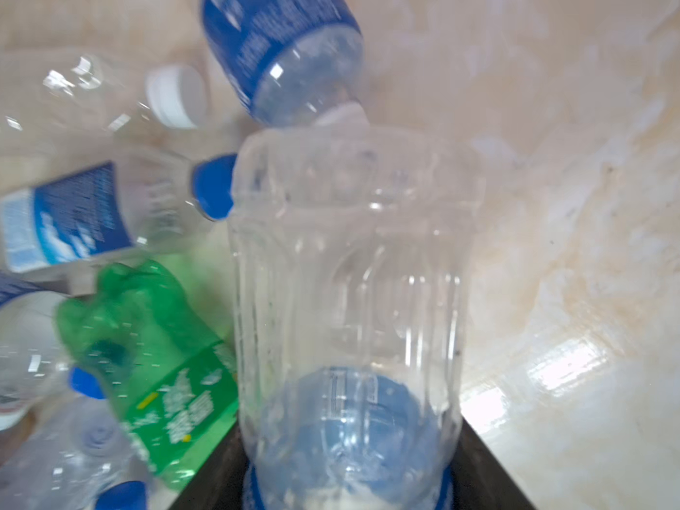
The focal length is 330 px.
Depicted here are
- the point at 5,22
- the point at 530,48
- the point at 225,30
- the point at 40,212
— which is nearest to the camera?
the point at 225,30

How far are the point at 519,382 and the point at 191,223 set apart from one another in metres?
0.194

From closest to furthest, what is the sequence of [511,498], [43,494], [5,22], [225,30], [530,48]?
[511,498]
[225,30]
[530,48]
[43,494]
[5,22]

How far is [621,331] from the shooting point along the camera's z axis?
0.157 metres

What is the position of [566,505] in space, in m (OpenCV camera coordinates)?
(0.118, 0.122, 0.171)

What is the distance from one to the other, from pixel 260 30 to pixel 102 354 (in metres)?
0.166

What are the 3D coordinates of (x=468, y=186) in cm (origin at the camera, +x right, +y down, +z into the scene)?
(6.7, -3.4, 16.7)

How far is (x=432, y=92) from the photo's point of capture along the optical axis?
0.555 ft

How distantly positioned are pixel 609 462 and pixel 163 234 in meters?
0.252

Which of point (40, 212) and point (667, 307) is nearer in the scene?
point (667, 307)

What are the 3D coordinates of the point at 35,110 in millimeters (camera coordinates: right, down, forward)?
(-174, -78, 189)

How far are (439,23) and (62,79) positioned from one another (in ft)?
0.678

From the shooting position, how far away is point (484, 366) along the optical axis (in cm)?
17.5

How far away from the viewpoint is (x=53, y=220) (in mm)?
174

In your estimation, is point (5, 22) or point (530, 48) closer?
point (530, 48)

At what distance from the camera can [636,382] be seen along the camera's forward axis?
0.157 m

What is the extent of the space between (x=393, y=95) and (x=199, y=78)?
0.378 ft

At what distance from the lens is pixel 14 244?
0.186 m

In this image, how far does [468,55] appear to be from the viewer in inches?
6.42

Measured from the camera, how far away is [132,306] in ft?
0.584

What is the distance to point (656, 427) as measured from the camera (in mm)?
157

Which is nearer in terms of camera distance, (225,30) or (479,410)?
(225,30)

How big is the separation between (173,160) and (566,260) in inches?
8.13
